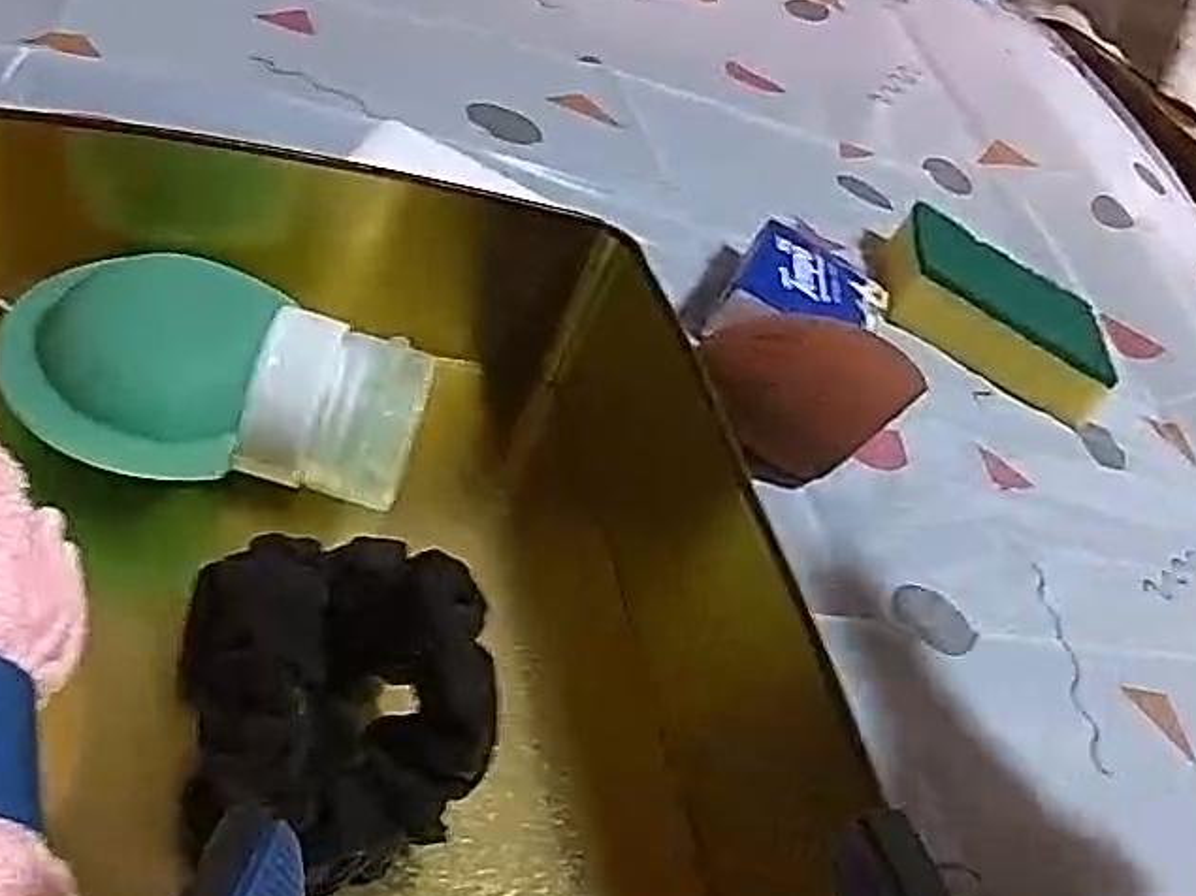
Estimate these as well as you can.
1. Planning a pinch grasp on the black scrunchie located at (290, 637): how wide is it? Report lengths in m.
approx. 0.049 m
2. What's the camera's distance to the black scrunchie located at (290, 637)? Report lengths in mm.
approx. 186 mm
